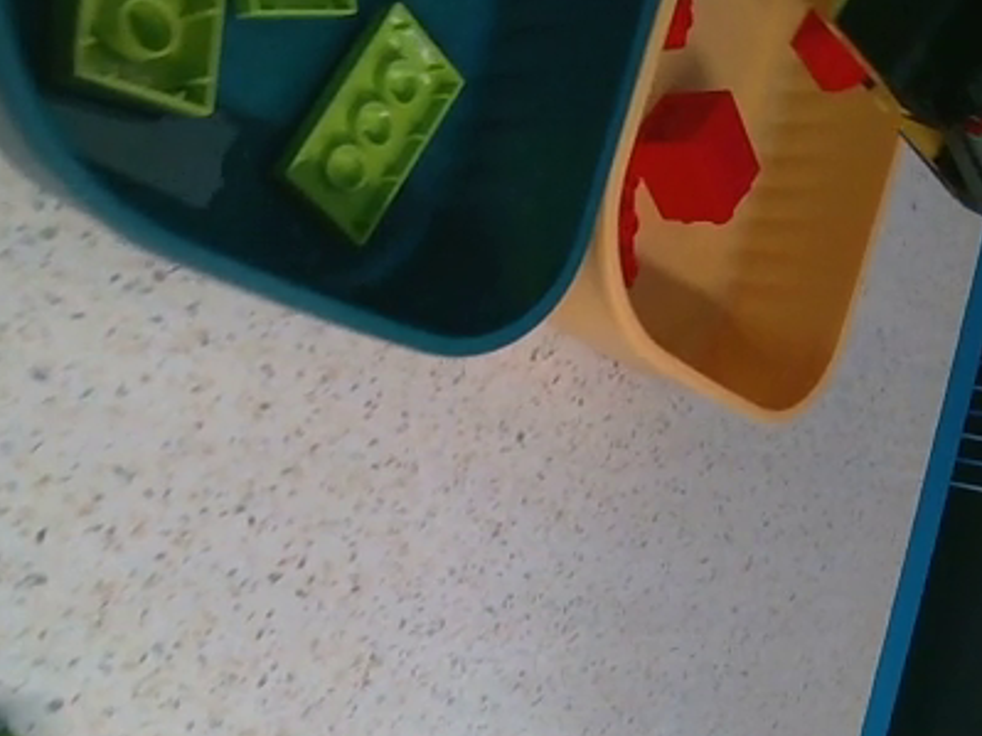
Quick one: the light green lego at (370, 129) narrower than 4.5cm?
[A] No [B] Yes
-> [B]
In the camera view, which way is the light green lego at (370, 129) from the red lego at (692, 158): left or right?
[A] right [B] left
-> [B]
